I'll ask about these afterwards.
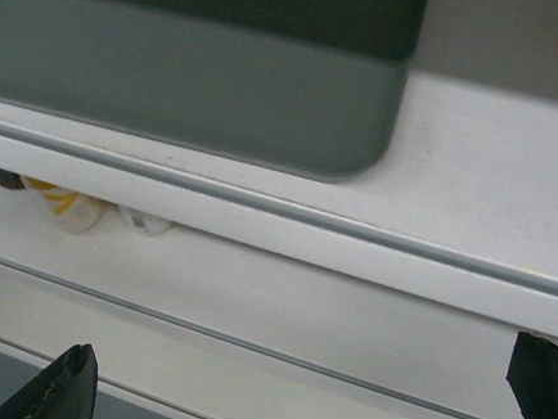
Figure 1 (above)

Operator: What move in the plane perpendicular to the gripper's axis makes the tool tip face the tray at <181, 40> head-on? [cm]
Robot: 6.8 centimetres left, then 1.0 centimetres up
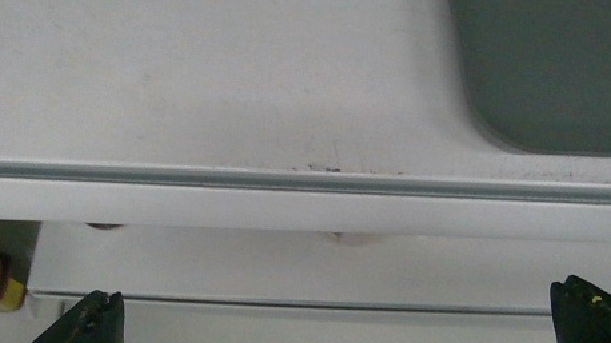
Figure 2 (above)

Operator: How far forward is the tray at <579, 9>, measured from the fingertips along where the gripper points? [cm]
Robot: 21.5 centimetres
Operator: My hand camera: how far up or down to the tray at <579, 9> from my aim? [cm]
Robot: 0.5 centimetres up
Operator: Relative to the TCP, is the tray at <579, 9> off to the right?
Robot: Yep
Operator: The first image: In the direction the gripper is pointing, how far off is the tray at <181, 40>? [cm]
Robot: 32.9 centimetres
